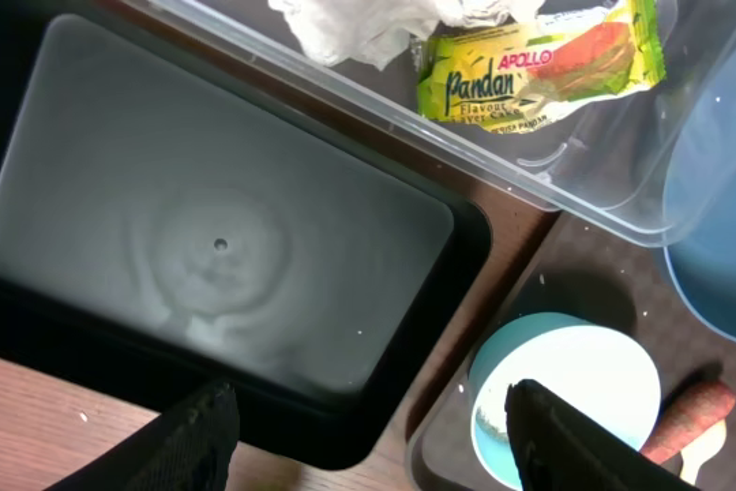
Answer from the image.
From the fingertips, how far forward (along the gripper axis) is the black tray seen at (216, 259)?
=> 6.6 inches
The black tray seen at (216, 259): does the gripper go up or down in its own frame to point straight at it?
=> down
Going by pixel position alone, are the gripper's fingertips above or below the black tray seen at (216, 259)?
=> below
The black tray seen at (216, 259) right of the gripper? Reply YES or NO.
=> NO
